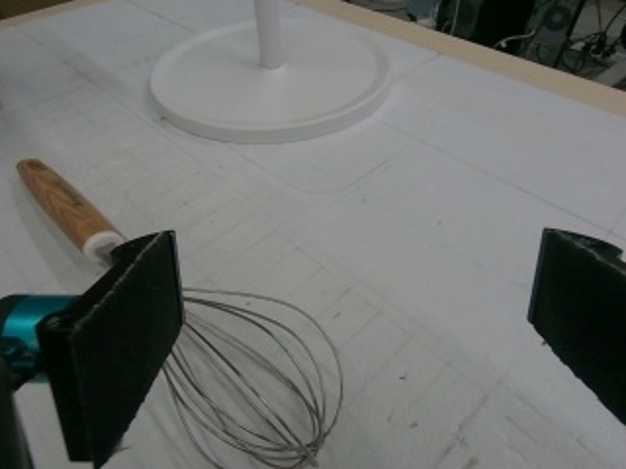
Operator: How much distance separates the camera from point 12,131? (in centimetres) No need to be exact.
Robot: 33 centimetres
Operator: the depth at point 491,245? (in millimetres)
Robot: 232 millimetres
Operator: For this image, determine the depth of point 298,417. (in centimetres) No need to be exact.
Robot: 17 centimetres
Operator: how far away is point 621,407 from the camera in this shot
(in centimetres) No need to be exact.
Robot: 7 centimetres
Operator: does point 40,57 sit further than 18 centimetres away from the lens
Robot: Yes
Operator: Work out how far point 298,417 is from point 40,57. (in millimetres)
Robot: 441 millimetres
